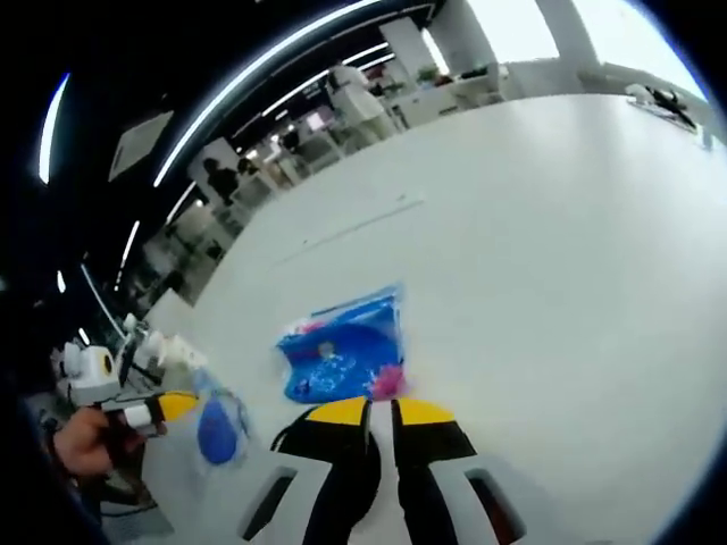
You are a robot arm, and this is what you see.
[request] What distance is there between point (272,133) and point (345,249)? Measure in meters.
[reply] 3.430 m
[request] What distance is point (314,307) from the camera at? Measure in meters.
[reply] 0.291 m
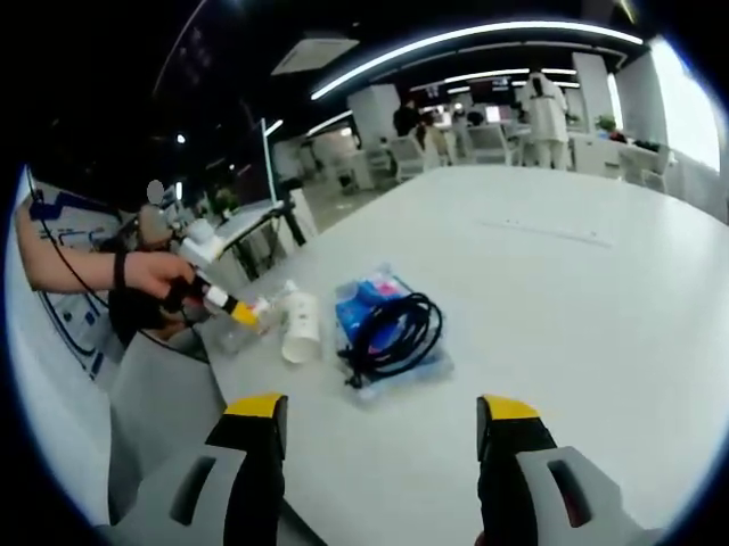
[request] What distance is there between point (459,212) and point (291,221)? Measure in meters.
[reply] 0.523 m
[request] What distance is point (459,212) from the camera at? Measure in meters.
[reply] 0.556 m
